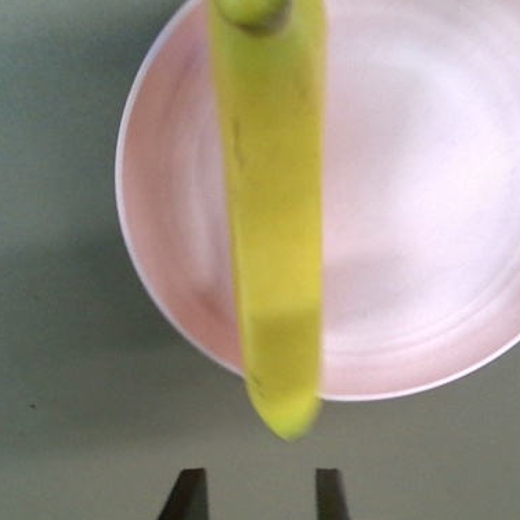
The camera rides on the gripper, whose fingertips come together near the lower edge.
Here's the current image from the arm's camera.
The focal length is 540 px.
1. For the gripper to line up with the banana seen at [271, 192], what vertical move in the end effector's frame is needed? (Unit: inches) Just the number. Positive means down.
-3.6
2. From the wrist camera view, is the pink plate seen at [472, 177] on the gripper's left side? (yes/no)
no
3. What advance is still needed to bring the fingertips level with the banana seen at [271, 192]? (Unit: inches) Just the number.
0.2
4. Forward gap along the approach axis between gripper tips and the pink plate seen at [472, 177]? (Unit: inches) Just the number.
3.0
